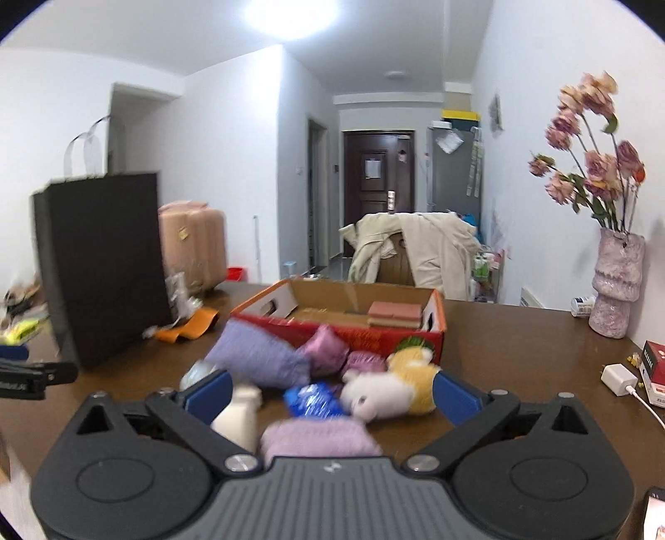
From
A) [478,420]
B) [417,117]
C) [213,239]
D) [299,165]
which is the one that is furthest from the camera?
[417,117]

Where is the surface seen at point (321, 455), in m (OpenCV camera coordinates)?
(-0.011, 0.134, 0.243)

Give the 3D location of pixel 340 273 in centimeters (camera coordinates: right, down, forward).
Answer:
(8.1, -35.3, 412.0)

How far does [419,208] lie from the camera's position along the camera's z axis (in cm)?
455.0

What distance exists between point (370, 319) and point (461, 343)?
0.17 m

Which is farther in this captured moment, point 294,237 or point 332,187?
point 332,187

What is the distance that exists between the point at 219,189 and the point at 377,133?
9.015 feet

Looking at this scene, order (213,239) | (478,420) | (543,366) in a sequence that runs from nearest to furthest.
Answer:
(478,420), (543,366), (213,239)

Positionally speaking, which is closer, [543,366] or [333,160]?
[543,366]

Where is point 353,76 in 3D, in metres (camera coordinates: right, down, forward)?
(0.249, -2.942, 3.278)

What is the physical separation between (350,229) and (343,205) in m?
3.76

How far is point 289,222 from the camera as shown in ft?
10.64

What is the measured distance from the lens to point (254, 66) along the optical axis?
8.087ft

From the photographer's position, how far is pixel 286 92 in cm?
267.7

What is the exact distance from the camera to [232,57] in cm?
246.7

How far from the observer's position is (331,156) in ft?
13.91

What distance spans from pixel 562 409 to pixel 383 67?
4077 mm

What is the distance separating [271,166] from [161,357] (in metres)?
2.72

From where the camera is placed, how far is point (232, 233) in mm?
3114

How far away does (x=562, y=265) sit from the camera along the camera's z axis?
927 mm

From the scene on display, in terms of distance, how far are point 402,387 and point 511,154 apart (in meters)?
1.92

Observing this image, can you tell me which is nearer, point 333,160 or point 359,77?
point 359,77

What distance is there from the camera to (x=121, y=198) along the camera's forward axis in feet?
1.45
